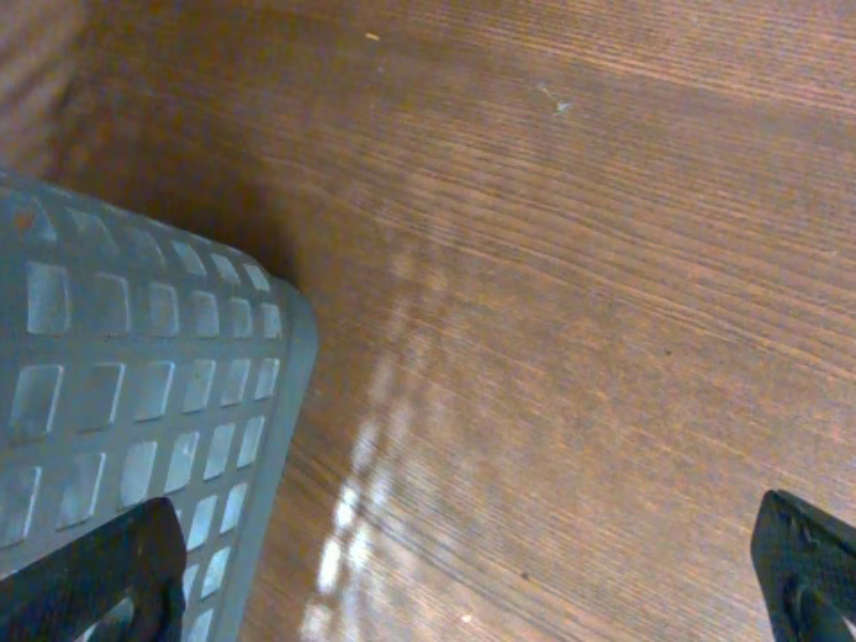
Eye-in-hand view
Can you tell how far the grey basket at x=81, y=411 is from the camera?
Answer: 7.7 inches
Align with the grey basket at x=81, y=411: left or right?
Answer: left
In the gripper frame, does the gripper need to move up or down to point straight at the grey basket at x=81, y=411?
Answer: down
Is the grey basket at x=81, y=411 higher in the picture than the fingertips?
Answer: yes
